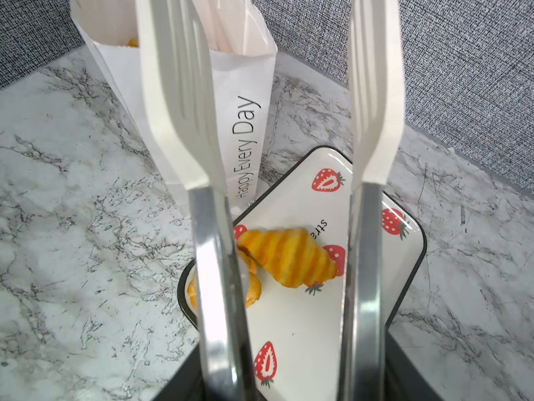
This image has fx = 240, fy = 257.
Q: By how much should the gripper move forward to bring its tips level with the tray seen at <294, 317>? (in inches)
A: About 6.7 inches along the axis.
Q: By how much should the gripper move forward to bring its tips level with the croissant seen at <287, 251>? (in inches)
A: About 8.0 inches along the axis.
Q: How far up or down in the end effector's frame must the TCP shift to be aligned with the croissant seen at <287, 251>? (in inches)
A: Move 5.6 inches down.
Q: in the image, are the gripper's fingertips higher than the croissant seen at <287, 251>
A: No.
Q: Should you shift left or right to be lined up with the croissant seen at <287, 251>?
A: Pretty sure it's left.
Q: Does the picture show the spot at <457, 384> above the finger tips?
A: No.
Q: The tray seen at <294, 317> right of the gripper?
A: no
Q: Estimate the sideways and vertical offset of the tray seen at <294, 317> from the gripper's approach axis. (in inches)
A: You'd move 0.7 inches left and 8.9 inches down.
